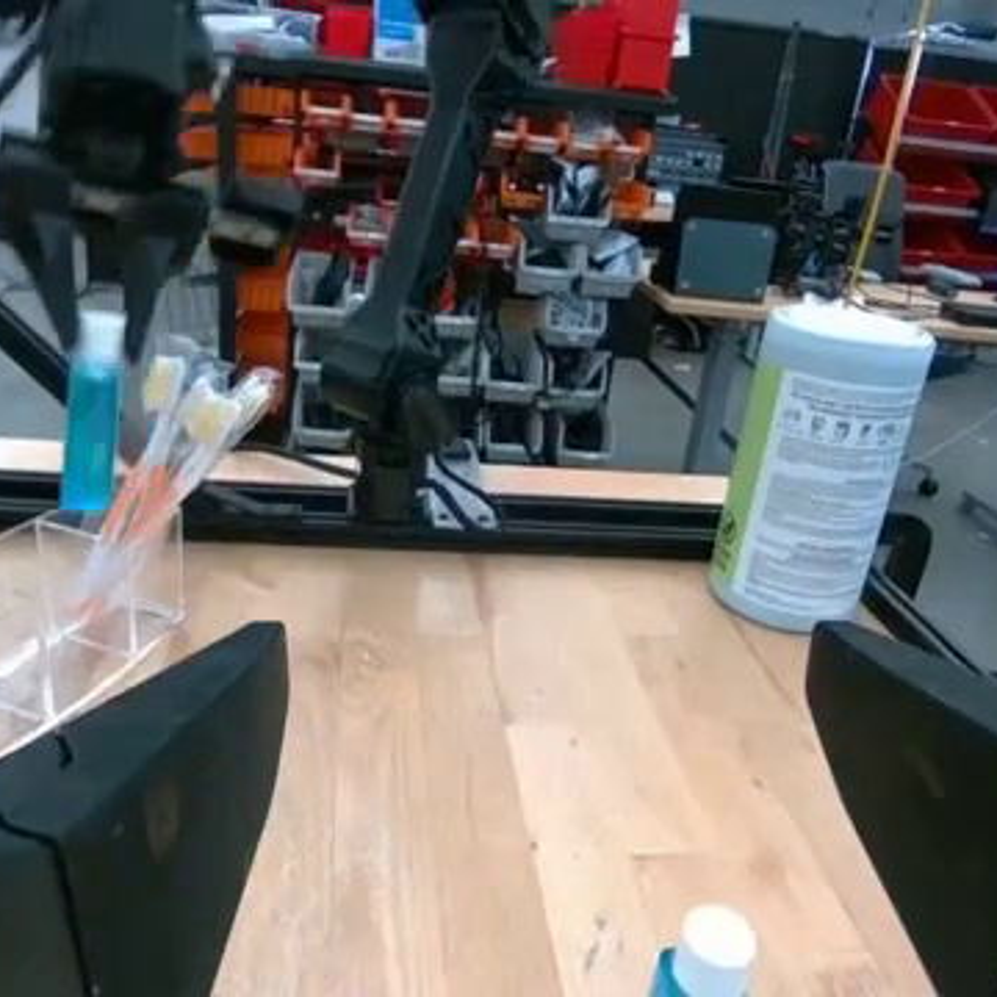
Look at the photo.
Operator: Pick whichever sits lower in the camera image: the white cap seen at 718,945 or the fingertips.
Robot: The white cap seen at 718,945
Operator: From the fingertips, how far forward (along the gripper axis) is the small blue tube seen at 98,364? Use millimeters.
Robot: 283 millimeters
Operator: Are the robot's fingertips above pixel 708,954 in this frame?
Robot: Yes
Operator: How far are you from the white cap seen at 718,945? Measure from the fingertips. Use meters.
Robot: 0.216 meters
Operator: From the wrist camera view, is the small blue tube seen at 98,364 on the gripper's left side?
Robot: Yes
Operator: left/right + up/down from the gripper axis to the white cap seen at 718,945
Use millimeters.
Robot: Right by 69 millimeters and down by 170 millimeters
